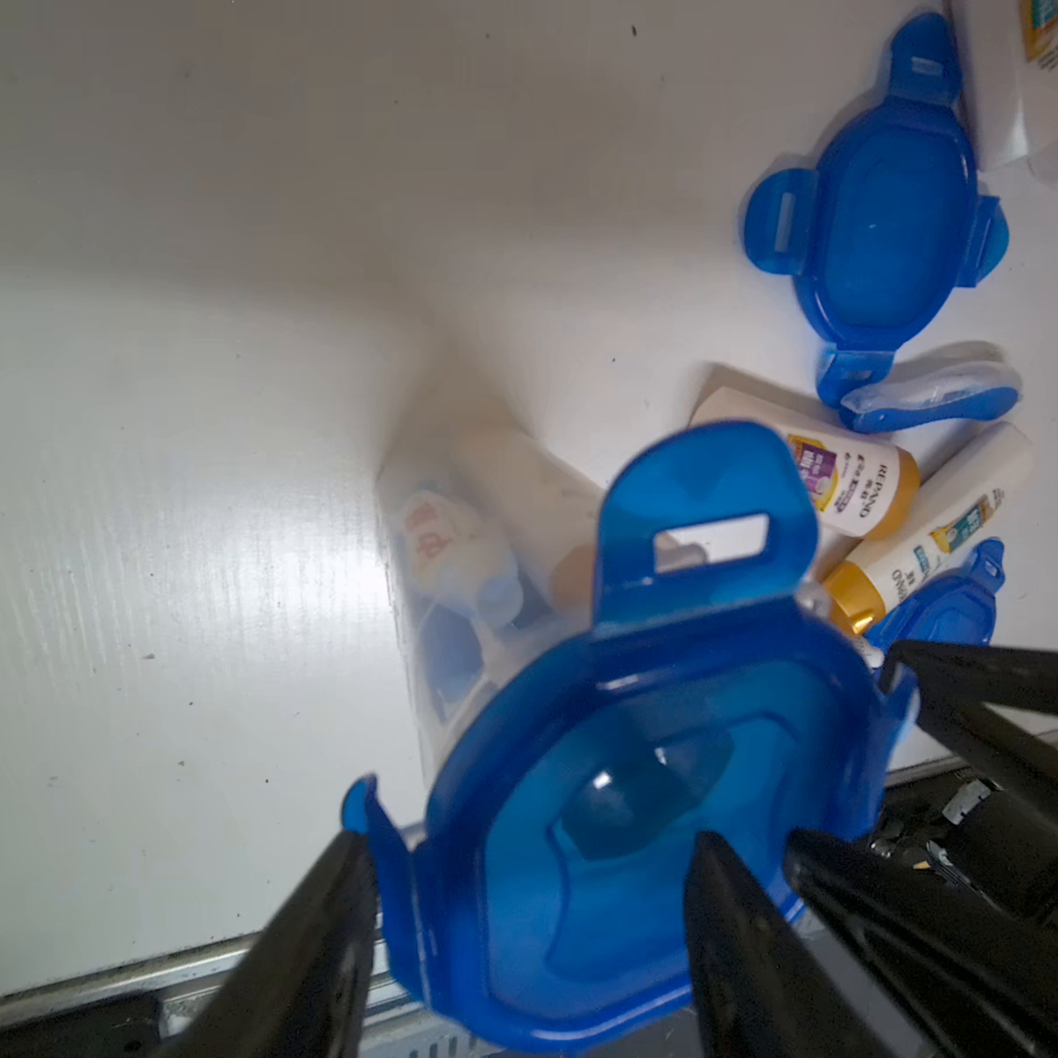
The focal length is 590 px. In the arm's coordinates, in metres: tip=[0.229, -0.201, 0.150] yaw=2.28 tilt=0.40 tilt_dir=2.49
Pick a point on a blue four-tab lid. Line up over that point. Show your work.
Blue four-tab lid: pixel (657, 697)
Going straight down, the gripper lands at: (530, 862)
Offset right in the picture ~ 0.021 m
Offset up in the picture ~ 0.024 m
Picture right, in the arm's axes = (cos(yaw), sin(yaw)) = (cos(2.28), sin(2.28)) = (-0.651, 0.759)
Picture up, in the arm's axes = (-sin(yaw), cos(yaw)) = (-0.759, -0.651)
Move = offset right * picture right + offset up * picture up = 0.021 * (-0.651, 0.759) + 0.024 * (-0.759, -0.651) = (-0.032, 0.000) m
New position = tip + move = (0.229, -0.201) + (-0.032, 0.000) = (0.197, -0.201) m
Distance to move = sqrt((-0.032)**2 + 0.000**2) = 0.032 m
Lined up before moving (within 0.02 m)? 0.032 >= 0.02, so no
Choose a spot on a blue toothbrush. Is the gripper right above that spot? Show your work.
Blue toothbrush: pixel (918, 408)
Going straight down, the gripper lands at: (530, 862)
Offset right in the picture ~ 0.230 m
Offset up in the picture ~ 0.029 m
Picture right, in the arm's axes = (cos(yaw), sin(yaw)) = (cos(2.28), sin(2.28)) = (-0.651, 0.759)
Picture up, in the arm's axes = (-sin(yaw), cos(yaw)) = (-0.759, -0.651)
Move = offset right * picture right + offset up * picture up = 0.230 * (-0.651, 0.759) + 0.029 * (-0.759, -0.651) = (-0.172, 0.156) m
New position = tip + move = (0.229, -0.201) + (-0.172, 0.156) = (0.057, -0.045) m
Distance to move = sqrt((-0.172)**2 + 0.156**2) = 0.232 m
Lined up (within 0.02 m)? 0.232 >= 0.02, so no
